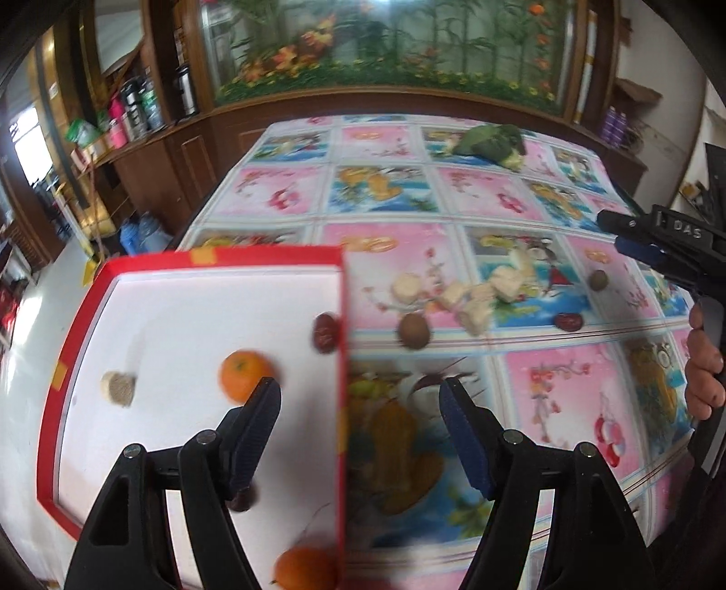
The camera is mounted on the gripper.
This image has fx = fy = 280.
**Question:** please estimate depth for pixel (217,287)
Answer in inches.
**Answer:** Approximately 8.7 in.

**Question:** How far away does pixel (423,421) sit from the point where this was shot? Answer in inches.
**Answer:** It's about 6.4 in away.

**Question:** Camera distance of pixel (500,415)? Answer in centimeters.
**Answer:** The camera is 16.1 cm from pixel (500,415).

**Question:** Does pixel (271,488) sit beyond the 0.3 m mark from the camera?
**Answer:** No

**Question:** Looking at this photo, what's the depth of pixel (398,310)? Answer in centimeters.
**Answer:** 21.7 cm or so.

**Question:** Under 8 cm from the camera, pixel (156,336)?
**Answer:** No

